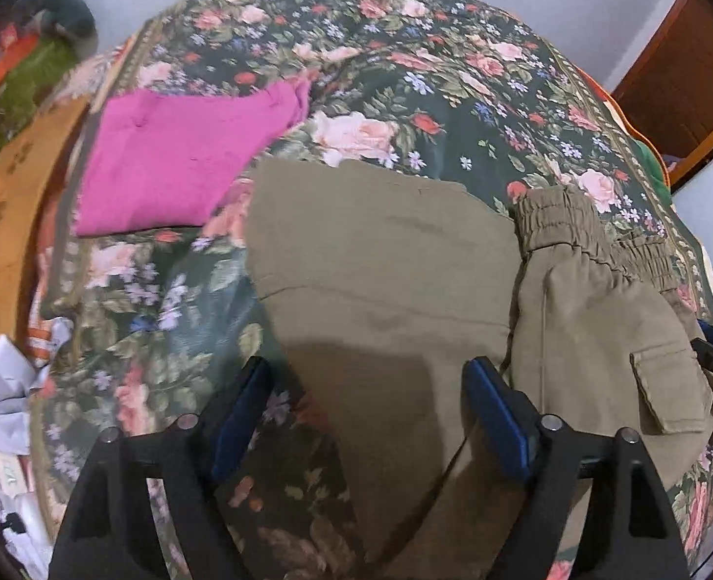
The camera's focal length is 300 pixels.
> Measured from the camera, is the gathered elastic waistband at (577, 231) farther than the floral bedspread at (415, 88)?
nope
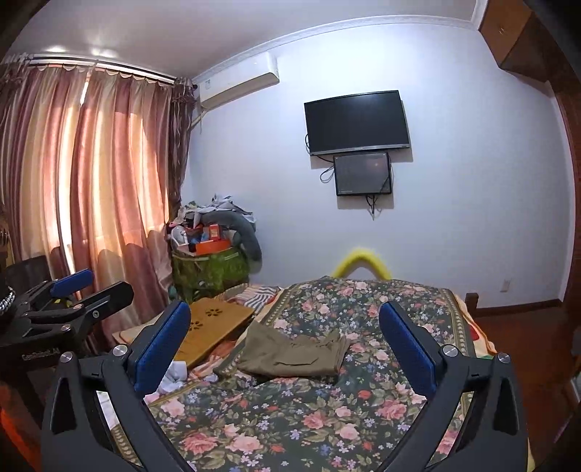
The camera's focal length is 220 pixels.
> Measured from the camera, is the light wooden board at (214, 326) farther than the green bag at (208, 271)?
nope
